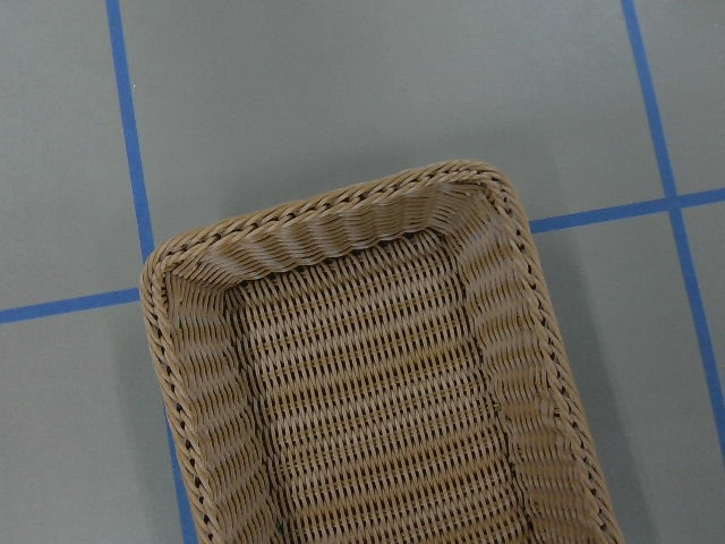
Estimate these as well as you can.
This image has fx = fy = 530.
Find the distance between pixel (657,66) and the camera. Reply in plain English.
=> Roughly 39.0 cm.
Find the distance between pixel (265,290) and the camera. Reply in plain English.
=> Roughly 36.8 cm.
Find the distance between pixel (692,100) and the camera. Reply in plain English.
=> Roughly 38.9 cm.
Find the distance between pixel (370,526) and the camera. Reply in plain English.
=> Roughly 35.9 cm.
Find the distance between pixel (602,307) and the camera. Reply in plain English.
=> Roughly 38.1 cm.
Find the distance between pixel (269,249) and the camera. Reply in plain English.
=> Roughly 33.2 cm.
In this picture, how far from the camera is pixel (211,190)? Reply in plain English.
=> Somewhere near 38.3 cm.
